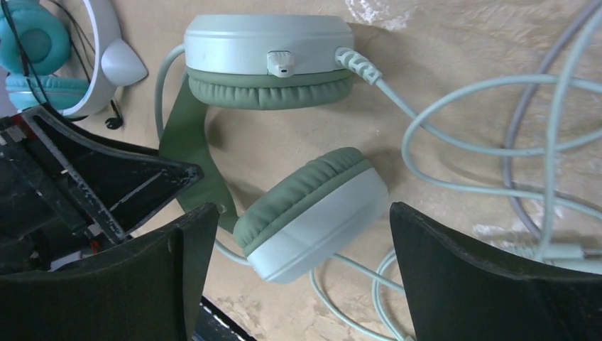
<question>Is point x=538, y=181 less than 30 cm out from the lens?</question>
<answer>yes</answer>
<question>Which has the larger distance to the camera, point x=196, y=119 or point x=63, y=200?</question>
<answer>point x=196, y=119</answer>
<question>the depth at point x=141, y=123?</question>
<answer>36.7 cm</answer>
